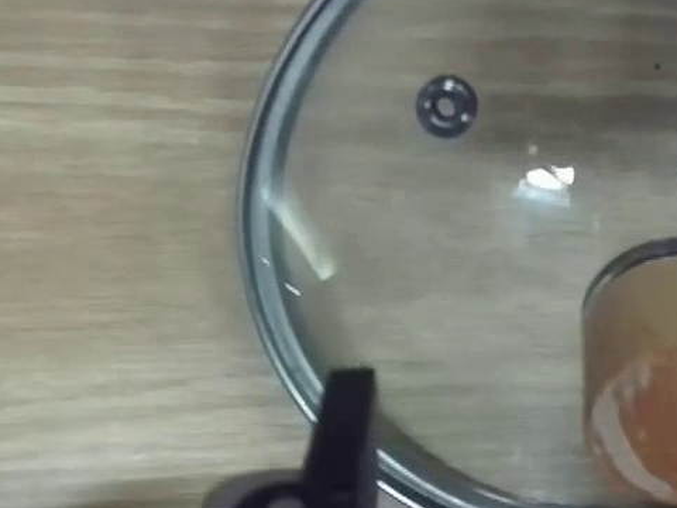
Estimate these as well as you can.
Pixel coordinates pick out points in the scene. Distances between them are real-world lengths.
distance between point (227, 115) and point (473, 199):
6.0 cm
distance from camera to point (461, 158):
24.4 cm
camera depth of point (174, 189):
24.9 cm
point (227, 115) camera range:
24.4 cm
